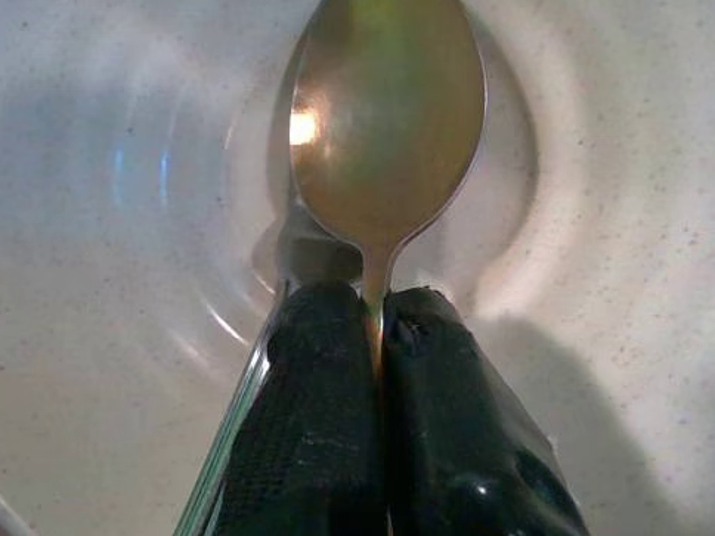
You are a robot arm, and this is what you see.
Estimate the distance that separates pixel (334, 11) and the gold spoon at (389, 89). 2.0cm
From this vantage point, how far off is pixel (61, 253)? 12.8cm
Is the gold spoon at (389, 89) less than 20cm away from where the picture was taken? Yep
